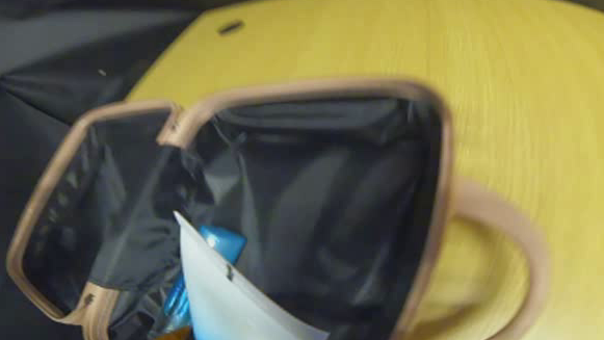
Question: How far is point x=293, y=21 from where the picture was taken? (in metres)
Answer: 0.493 metres.

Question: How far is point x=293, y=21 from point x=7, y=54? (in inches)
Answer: Best guess: 23.5 inches.

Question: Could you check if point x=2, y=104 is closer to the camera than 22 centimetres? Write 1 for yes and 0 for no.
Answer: 0

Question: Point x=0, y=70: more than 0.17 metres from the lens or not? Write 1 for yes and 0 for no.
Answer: 1

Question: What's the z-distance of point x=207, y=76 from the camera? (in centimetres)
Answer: Somewhere near 48.5 centimetres.

